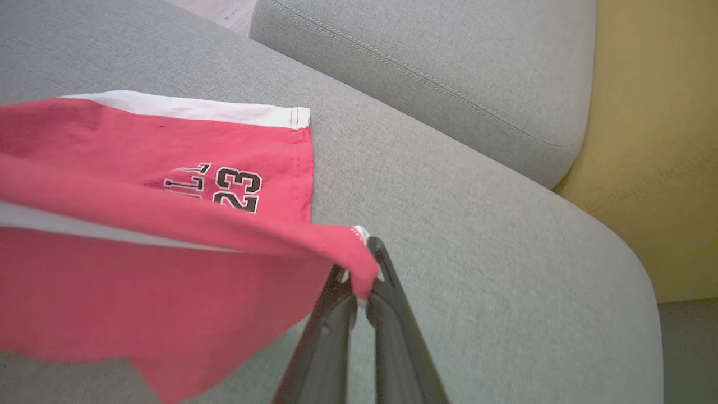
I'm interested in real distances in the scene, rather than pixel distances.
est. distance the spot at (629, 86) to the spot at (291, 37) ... 515 millimetres
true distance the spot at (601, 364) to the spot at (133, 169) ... 417 millimetres
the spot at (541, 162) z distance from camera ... 417 millimetres
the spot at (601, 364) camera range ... 238 millimetres
